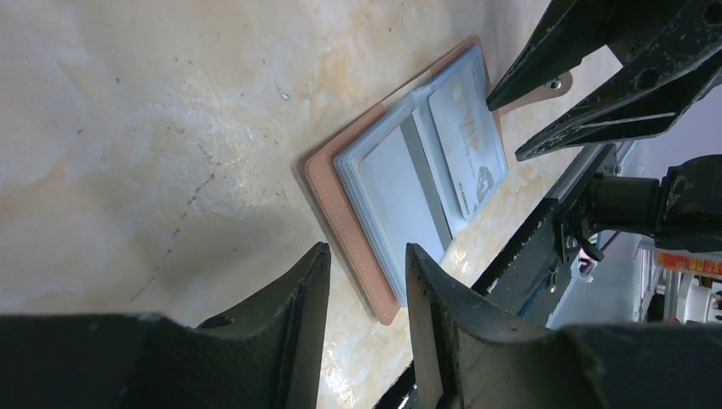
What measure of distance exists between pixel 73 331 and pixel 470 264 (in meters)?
0.26

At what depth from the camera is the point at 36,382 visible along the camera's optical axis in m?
0.03

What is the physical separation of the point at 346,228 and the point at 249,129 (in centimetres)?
6.4

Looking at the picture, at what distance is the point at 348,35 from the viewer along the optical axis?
0.17 m

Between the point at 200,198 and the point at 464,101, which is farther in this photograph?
the point at 464,101

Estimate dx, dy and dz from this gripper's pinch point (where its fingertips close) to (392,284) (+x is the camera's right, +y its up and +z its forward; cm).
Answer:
(1.3, -2.2, 4.4)

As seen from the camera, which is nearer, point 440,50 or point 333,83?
point 333,83

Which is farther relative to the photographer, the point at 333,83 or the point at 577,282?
the point at 577,282

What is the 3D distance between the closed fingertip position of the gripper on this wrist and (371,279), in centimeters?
4.5

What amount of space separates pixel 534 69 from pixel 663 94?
66mm

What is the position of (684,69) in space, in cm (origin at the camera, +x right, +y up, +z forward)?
(12.7, 5.4, 14.6)

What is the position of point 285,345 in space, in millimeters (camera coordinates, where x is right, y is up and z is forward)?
(-16, -27, 71)

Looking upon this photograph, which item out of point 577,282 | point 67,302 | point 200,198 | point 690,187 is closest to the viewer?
point 67,302

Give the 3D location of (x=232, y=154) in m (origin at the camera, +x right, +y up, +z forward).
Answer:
(-0.049, 0.018, 0.135)

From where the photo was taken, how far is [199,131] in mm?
125

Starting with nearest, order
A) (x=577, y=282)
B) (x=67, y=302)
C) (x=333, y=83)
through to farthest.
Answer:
(x=67, y=302) < (x=333, y=83) < (x=577, y=282)

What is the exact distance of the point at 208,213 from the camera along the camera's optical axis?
5.16 inches

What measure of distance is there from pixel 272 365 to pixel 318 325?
0.162ft

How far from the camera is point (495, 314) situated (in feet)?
0.26

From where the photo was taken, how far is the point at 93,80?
10.3 centimetres

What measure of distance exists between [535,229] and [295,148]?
27.1 centimetres

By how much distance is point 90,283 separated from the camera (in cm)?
10.9

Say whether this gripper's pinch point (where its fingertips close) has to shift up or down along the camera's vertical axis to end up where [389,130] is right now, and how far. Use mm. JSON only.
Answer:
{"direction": "up", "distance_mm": 54}

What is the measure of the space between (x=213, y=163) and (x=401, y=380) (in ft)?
0.58

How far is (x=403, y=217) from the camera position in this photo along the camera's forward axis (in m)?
0.19

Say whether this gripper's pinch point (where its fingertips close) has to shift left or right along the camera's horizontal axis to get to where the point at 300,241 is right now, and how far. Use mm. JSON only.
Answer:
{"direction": "left", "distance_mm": 29}

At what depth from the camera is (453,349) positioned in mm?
64
